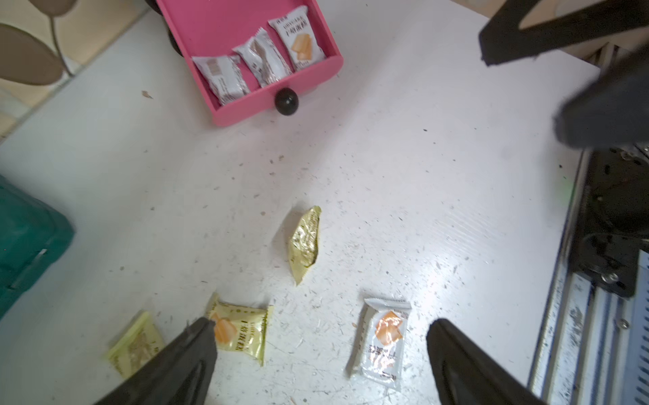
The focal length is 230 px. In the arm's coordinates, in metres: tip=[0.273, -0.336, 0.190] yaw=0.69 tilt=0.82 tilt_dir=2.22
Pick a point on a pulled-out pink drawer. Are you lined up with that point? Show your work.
Pulled-out pink drawer: pixel (245, 105)
Spot straight below the gripper: (318, 304)
Gap right in the picture: about -0.088 m
Gap up in the picture: about 0.212 m
Picture right, in the arm's axes = (cos(yaw), sin(yaw)) = (cos(0.69), sin(0.69)) = (0.771, 0.637)
Picture up, in the arm's axes = (-sin(yaw), cos(yaw)) = (-0.637, 0.771)
Move = gap right * picture right + gap up * picture up = -0.088 * (0.771, 0.637) + 0.212 * (-0.637, 0.771) = (-0.203, 0.107) m
Goal = tip + move = (0.273, -0.336) + (-0.203, 0.107) = (0.070, -0.229) m
Length of the move = sqrt((-0.203)^2 + 0.107^2) = 0.229 m
Lined up (within 0.02 m)? 0.229 >= 0.02, so no
